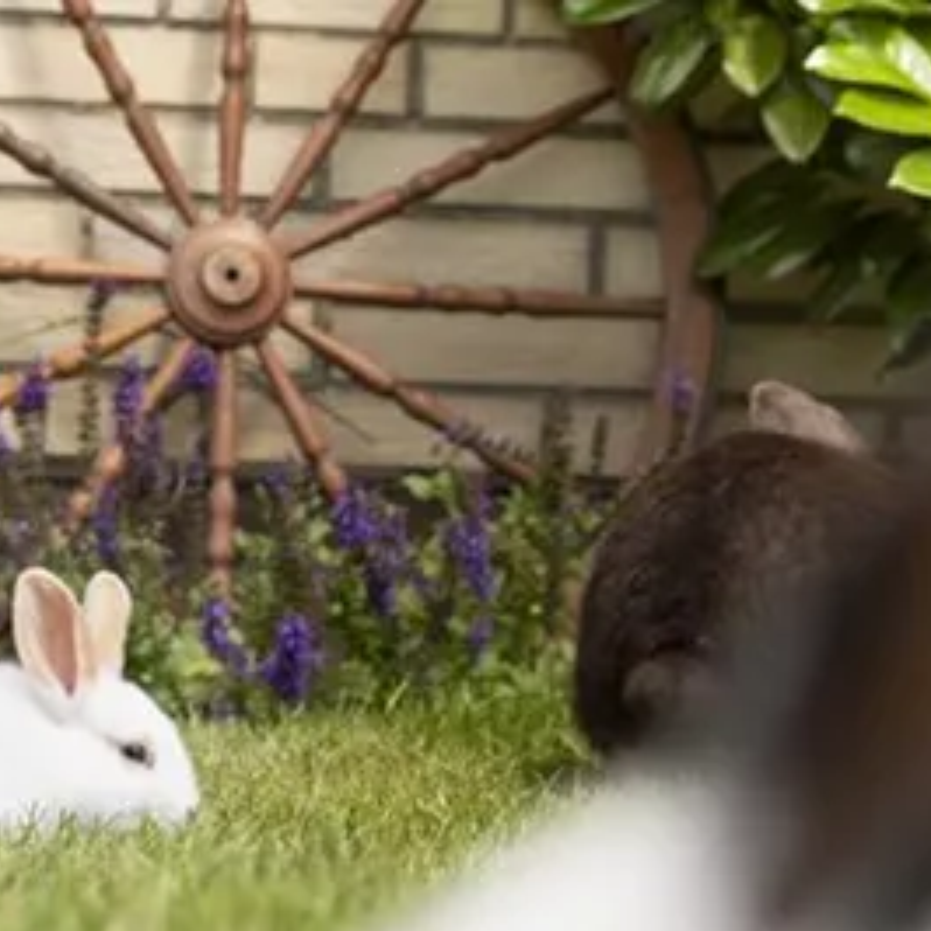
* **the wagon wheel spoke near (481, 299) aperture needed:** 2 cm
* **the wagon wheel spoke near (481, 299) real-world length:** 31 cm
